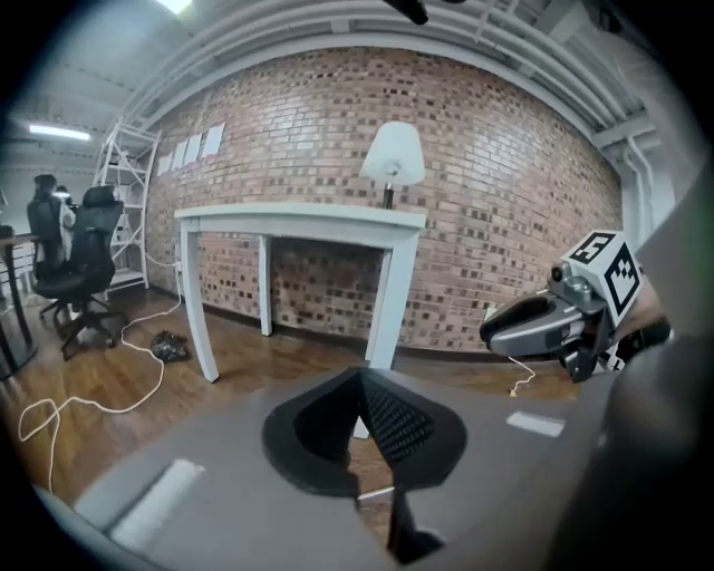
Camera-to-point column 230, row 363 range, in m? Just the number.
=> 0.744
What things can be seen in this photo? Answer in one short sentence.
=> There is a white table with a lamp, a brick wall, office chairs, a white shelving rack, a white cable on a wooden floor, and two grippers.
How far is the lamp at column 393, row 157 from where the picture was taken, in m? Just the number.
=> 0.419
Distance, the lamp at column 393, row 157 to point column 424, row 200, in m? Just the number.
=> 0.530
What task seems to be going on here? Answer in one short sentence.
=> Two grippers are being held or moved near a white table with a lamp on it, but the exact task isn't clear.
For my depth test, please say which of point column 298, row 315 and point column 376, row 235 is the farther object.
=> point column 298, row 315
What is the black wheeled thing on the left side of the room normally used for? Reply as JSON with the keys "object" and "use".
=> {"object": "office chair", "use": "sitting at a desk"}
